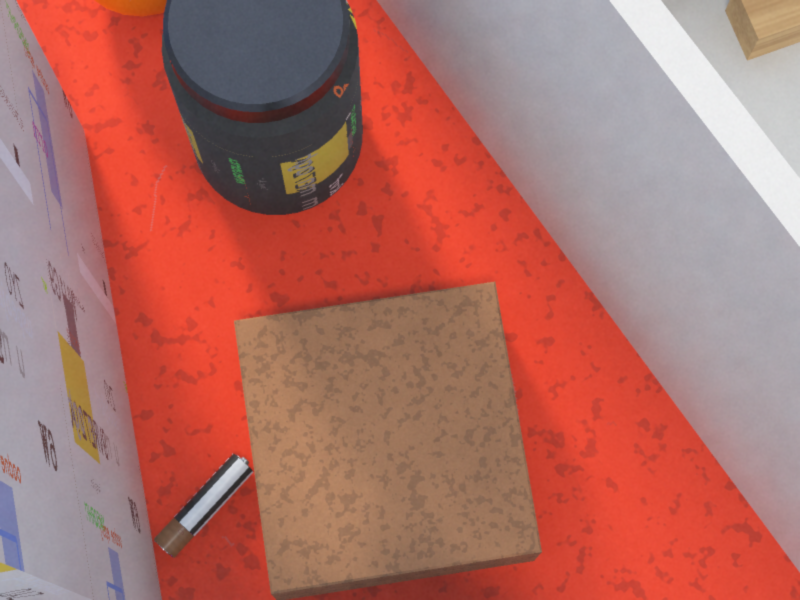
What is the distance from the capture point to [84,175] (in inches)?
26.29

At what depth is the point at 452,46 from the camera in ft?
2.13

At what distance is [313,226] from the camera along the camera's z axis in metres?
0.69

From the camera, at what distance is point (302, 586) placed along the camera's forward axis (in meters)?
0.62

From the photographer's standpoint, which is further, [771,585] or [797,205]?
[771,585]

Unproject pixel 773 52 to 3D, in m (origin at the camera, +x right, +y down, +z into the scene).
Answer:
(0.150, -0.099, 0.703)

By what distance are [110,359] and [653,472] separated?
0.21 m

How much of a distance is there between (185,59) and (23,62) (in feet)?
0.17

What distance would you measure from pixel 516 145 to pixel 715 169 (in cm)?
17.9

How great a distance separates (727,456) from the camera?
25.61 inches

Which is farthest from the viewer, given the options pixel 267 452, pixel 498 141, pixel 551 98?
pixel 498 141

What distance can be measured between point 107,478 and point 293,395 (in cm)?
9.0

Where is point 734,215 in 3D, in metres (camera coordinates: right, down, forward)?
(0.094, -0.024, 0.489)

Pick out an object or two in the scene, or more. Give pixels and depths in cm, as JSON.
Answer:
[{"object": "battery", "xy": [203, 505], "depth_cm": 65.2}]

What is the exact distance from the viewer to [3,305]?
439 millimetres

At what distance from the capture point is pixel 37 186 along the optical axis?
538mm

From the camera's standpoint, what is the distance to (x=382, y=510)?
62.5 centimetres
